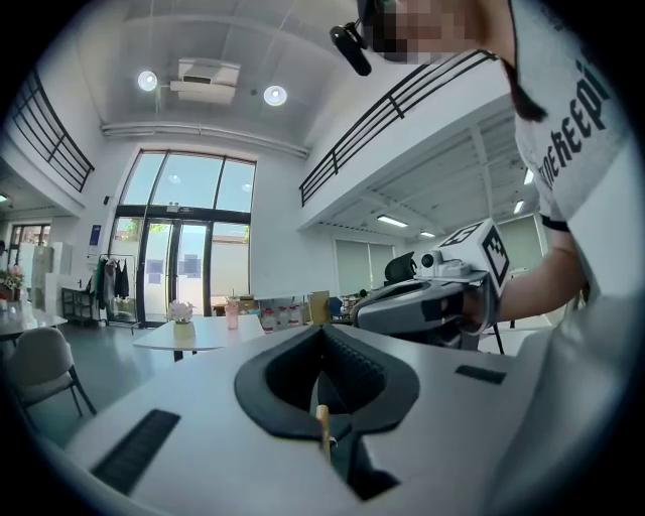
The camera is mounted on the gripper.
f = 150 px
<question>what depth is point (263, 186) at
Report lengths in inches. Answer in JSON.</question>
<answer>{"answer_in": 151.0}</answer>
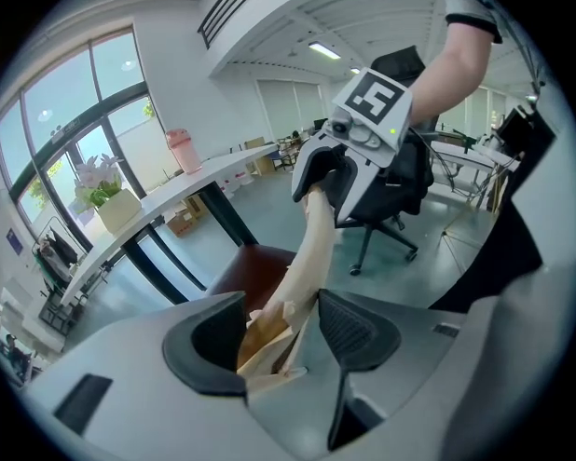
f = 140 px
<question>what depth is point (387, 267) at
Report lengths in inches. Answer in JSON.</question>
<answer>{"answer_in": 30.7}</answer>
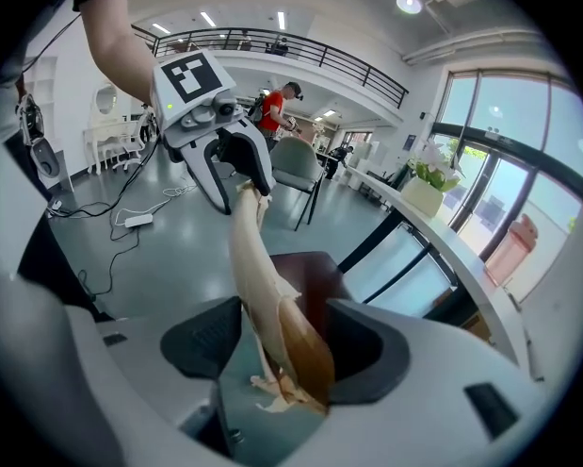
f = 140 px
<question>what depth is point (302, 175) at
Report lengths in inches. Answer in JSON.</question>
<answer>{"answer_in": 44.2}</answer>
